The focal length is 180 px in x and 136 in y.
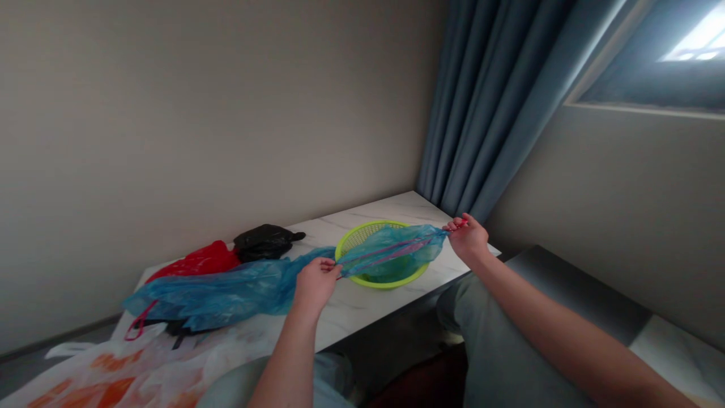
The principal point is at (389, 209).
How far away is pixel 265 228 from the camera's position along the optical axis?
674 mm

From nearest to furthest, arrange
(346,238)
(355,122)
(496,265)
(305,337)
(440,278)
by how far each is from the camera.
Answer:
1. (305,337)
2. (496,265)
3. (346,238)
4. (440,278)
5. (355,122)

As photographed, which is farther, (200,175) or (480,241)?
(200,175)

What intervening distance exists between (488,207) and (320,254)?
697 millimetres

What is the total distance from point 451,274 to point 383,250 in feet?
1.174

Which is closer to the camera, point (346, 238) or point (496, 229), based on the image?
point (346, 238)

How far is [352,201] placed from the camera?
0.831m

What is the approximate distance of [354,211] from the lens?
0.881 meters

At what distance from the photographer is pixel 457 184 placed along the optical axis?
2.474ft

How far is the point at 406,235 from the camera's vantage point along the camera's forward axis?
0.486 metres

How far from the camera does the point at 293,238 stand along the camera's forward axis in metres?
0.689

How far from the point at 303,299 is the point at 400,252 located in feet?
0.705

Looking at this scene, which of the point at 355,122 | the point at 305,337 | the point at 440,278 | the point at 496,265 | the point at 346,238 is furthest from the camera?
the point at 355,122

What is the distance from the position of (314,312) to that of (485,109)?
731mm

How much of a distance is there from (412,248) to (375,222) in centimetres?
17.8

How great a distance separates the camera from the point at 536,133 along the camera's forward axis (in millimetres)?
453

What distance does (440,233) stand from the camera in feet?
1.374

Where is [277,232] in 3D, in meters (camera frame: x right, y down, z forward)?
(-0.420, 0.117, 0.669)

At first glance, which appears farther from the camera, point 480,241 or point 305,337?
point 480,241

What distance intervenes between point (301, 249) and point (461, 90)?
2.939ft

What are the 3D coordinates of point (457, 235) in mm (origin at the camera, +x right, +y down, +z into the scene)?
(160, 81, 423)

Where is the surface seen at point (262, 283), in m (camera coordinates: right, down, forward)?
(-0.385, 0.296, 0.541)

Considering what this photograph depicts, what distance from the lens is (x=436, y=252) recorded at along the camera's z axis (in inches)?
16.76
